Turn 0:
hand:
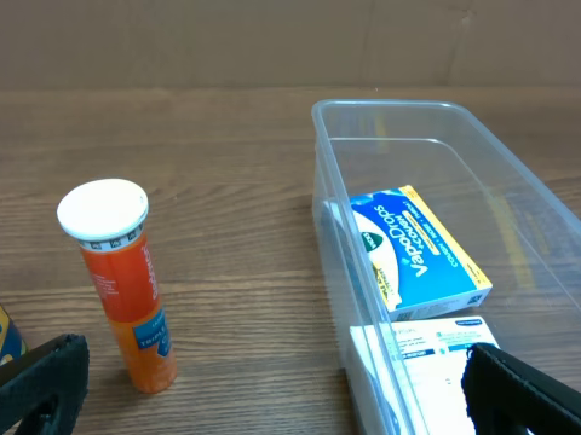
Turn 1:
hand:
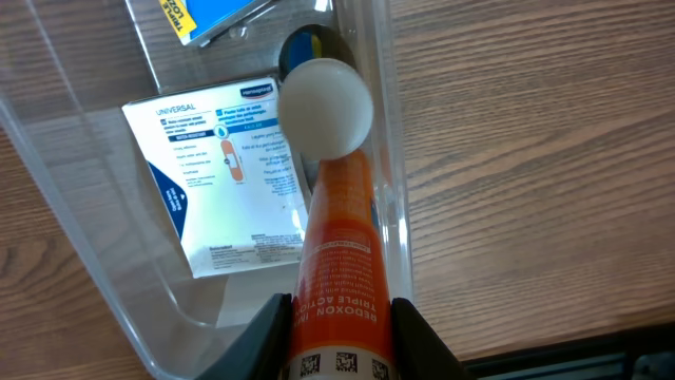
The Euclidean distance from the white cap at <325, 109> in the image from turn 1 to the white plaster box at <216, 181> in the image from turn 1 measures 0.107 meters.
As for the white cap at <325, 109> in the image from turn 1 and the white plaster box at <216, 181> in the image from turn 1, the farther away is the white plaster box.
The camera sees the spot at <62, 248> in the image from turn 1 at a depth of 0.247 meters.
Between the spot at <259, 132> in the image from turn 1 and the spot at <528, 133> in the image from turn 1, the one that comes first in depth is the spot at <259, 132> in the image from turn 1.
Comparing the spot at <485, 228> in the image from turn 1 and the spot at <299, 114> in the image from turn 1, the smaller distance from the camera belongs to the spot at <299, 114> in the image from turn 1.
